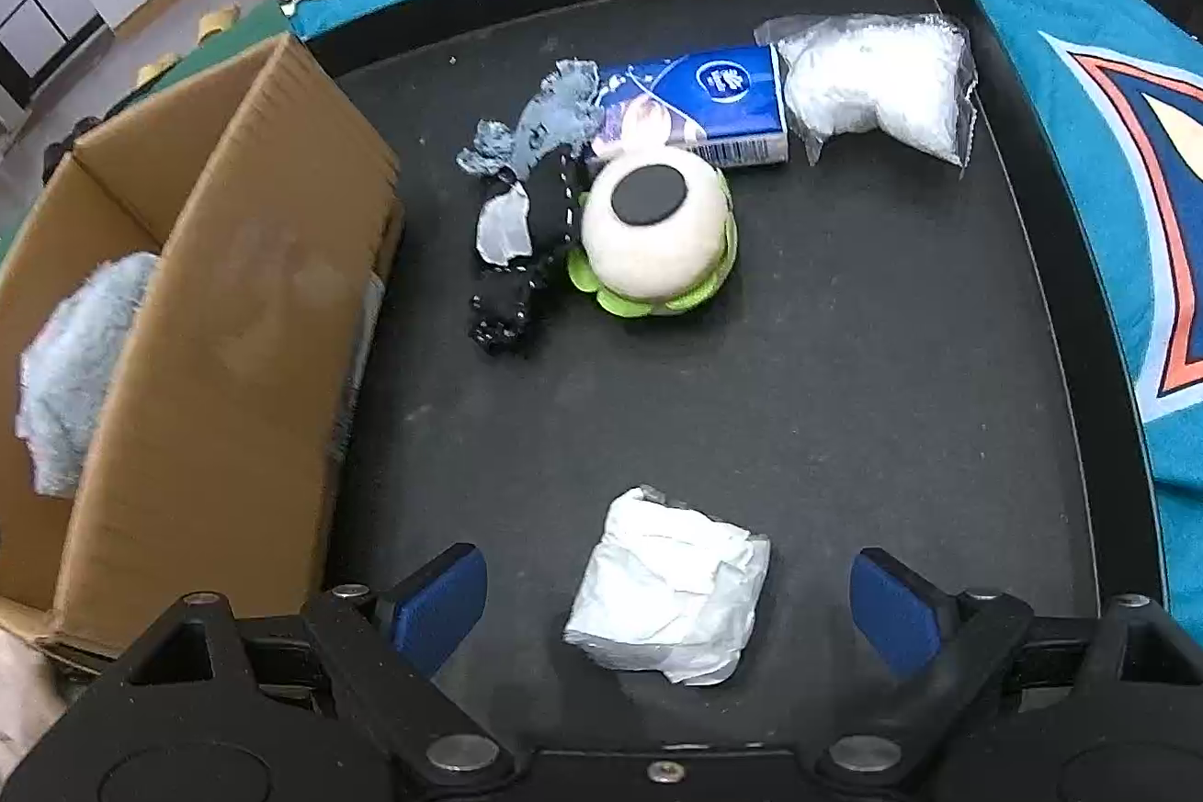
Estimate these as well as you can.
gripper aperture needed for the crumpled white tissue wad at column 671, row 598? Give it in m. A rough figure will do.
0.04 m.
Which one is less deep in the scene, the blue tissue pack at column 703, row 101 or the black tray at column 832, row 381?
The black tray.
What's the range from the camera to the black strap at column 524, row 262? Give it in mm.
216 mm.
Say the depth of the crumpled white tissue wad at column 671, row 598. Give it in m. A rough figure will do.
0.15 m.
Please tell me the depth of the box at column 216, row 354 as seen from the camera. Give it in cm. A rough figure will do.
16 cm.
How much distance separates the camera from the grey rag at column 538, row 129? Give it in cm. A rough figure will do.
23 cm.
